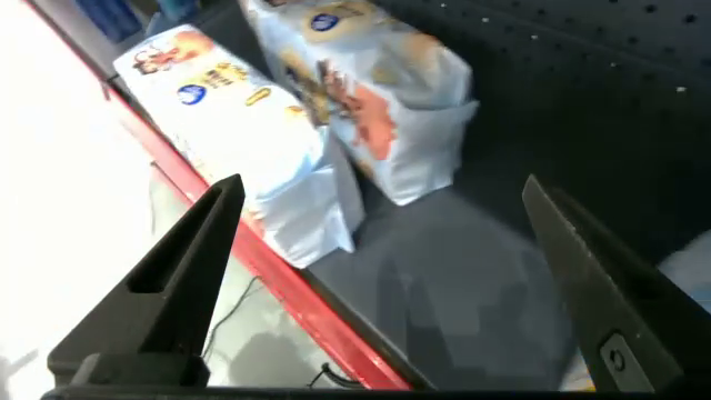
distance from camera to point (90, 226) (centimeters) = 149.1
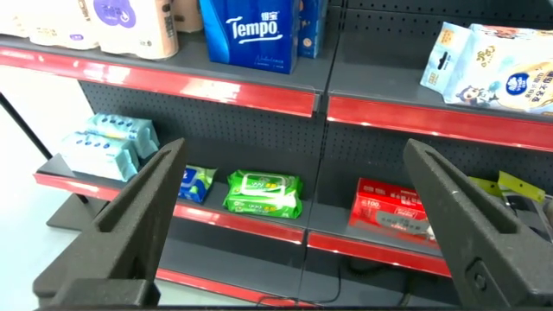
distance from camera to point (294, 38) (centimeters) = 47.0
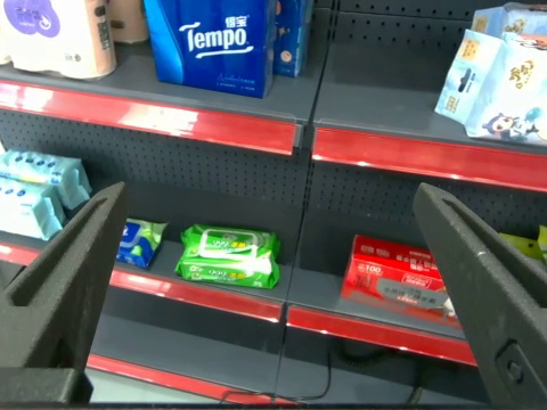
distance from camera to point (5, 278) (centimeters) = 118.5
